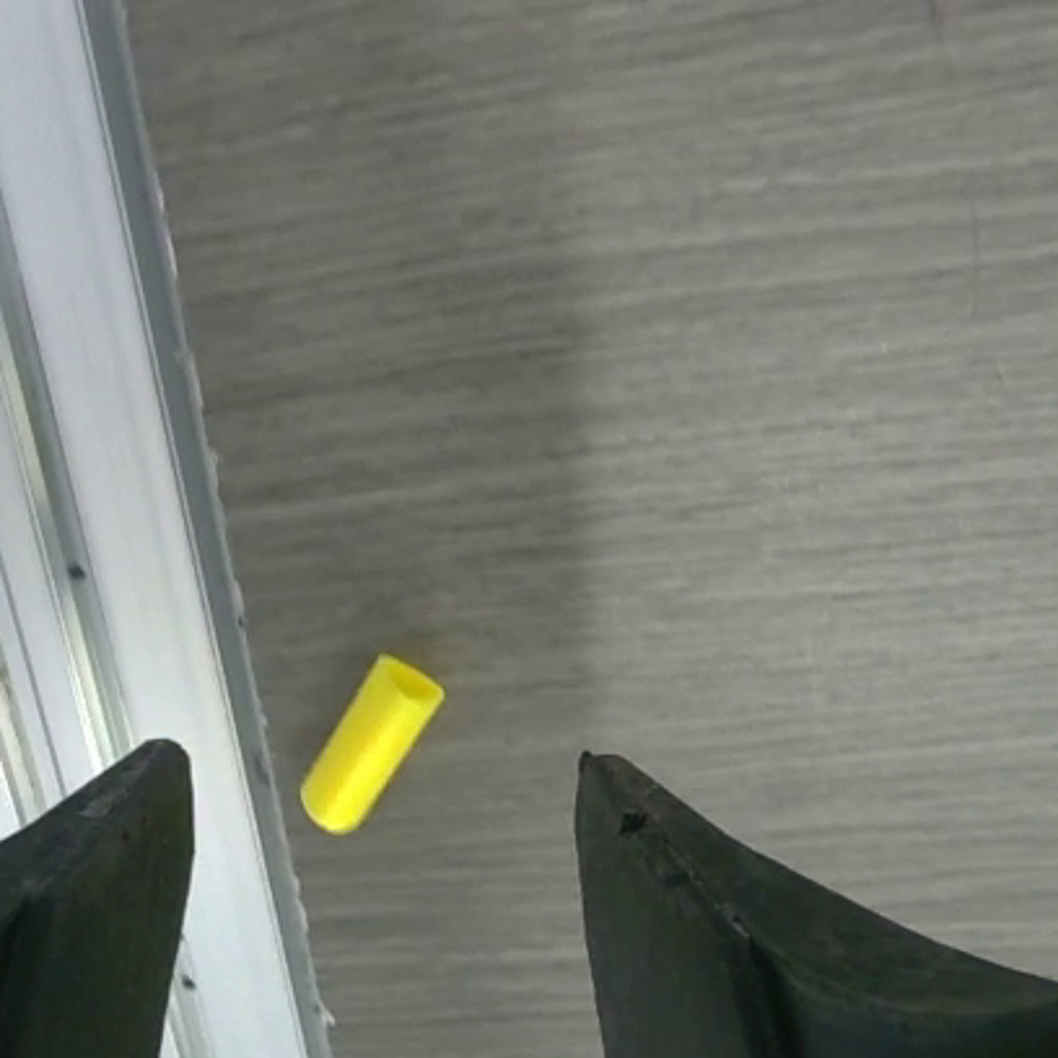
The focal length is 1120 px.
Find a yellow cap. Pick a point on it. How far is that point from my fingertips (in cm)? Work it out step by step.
Where the fingertips would meet: pixel (380, 764), depth ≈ 14.9 cm
Yellow cap: pixel (395, 701), depth ≈ 19.2 cm
Ahead = object depth - fingertip depth = 19.2 - 14.9 = 4.3 cm
Right of the fingertips ≈ 0.2 cm
Down from the fingertips ≈ -0.6 cm
Straight-line distance = √(ahead² + right² + down²) = √(4.3² + 0.2² + (-0.6)²) = 4.3 cm
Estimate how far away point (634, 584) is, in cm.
18.7
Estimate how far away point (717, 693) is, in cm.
19.2
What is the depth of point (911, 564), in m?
0.180
